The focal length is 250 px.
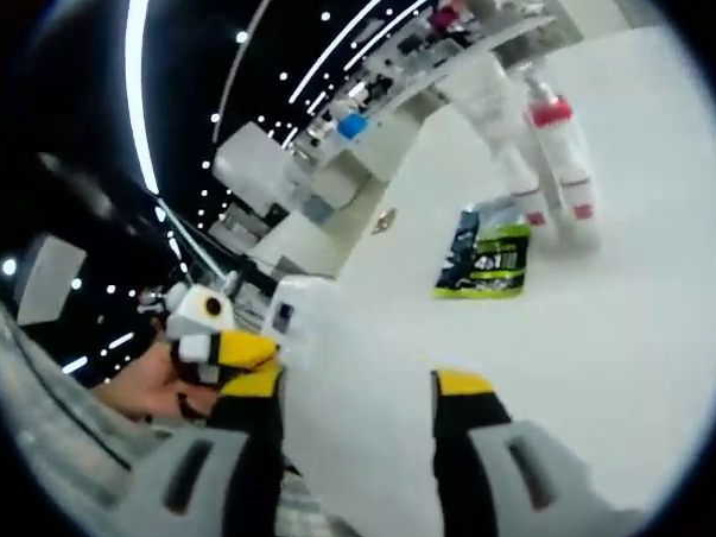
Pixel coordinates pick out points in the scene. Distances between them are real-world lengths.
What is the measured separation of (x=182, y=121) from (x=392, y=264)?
3689 millimetres

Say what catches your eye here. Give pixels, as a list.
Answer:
- white table [596,361]

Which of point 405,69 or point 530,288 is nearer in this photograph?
point 530,288

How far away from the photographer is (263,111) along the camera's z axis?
4.01 meters

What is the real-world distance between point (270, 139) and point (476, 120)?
4743mm

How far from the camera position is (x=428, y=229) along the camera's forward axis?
1.282ft

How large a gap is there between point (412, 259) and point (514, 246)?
168 millimetres

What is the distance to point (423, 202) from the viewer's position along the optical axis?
1.506 ft

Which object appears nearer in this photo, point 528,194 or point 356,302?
point 528,194

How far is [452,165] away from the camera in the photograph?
0.46 metres

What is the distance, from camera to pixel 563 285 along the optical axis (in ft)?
0.54

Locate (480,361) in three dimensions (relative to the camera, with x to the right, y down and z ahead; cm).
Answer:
(11.0, 8.4, 19.3)

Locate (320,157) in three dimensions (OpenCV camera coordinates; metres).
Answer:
(-0.542, -1.578, 3.262)

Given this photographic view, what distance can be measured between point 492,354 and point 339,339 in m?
0.25

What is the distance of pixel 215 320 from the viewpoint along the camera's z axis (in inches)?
9.31

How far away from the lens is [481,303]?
9.09 inches

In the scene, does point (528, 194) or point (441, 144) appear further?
point (441, 144)

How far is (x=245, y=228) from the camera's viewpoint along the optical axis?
17.314 feet
